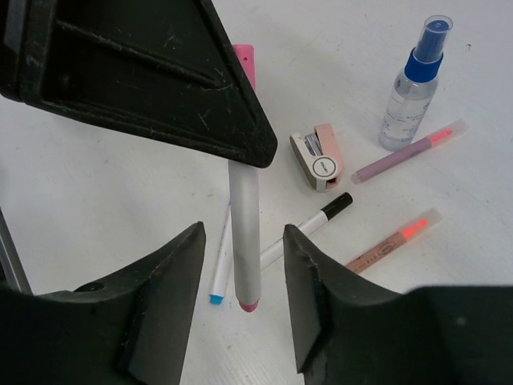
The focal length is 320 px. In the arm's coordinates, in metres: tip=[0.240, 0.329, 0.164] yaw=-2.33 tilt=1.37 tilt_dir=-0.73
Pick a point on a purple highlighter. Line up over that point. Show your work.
Purple highlighter: at (454, 128)
Spot straight below the gripper: (279, 290)
Error right in the picture ~ 0.177 m
Error up in the picture ~ 0.145 m
Picture right, in the arm's axes = (cos(yaw), sin(yaw)) = (cos(-2.33), sin(-2.33)) = (-0.688, -0.725)
Picture up, in the arm's axes = (-sin(yaw), cos(yaw)) = (0.725, -0.688)
Move = error right * picture right + error up * picture up = 0.177 * (-0.688, -0.725) + 0.145 * (0.725, -0.688) = (-0.017, -0.228) m
New position = tip + move = (0.240, 0.329) + (-0.017, -0.228) = (0.223, 0.101) m
Length of the move = sqrt((-0.017)**2 + (-0.228)**2) = 0.229 m
Lined up already (within 0.02 m)? 0.229 >= 0.02, so no
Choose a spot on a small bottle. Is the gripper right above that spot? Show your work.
Small bottle: at (415, 83)
Spot straight below the gripper: (279, 290)
Error right in the picture ~ 0.118 m
Error up in the picture ~ 0.130 m
Picture right, in the arm's axes = (cos(yaw), sin(yaw)) = (cos(-2.33), sin(-2.33)) = (-0.688, -0.725)
Picture up, in the arm's axes = (-sin(yaw), cos(yaw)) = (0.725, -0.688)
Move = error right * picture right + error up * picture up = 0.118 * (-0.688, -0.725) + 0.130 * (0.725, -0.688) = (0.013, -0.175) m
New position = tip + move = (0.240, 0.329) + (0.013, -0.175) = (0.253, 0.154) m
Length of the move = sqrt(0.013**2 + (-0.175)**2) = 0.175 m
Lined up (within 0.02 m)? 0.175 >= 0.02, so no
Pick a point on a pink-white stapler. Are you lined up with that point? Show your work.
Pink-white stapler: at (316, 150)
Spot straight below the gripper: (279, 290)
Error right in the picture ~ 0.042 m
Error up in the picture ~ 0.126 m
Picture right, in the arm's axes = (cos(yaw), sin(yaw)) = (cos(-2.33), sin(-2.33)) = (-0.688, -0.725)
Picture up, in the arm's axes = (-sin(yaw), cos(yaw)) = (0.725, -0.688)
Move = error right * picture right + error up * picture up = 0.042 * (-0.688, -0.725) + 0.126 * (0.725, -0.688) = (0.062, -0.117) m
New position = tip + move = (0.240, 0.329) + (0.062, -0.117) = (0.302, 0.212) m
Length of the move = sqrt(0.062**2 + (-0.117)**2) = 0.132 m
Lined up (within 0.02 m)? 0.132 >= 0.02, so no
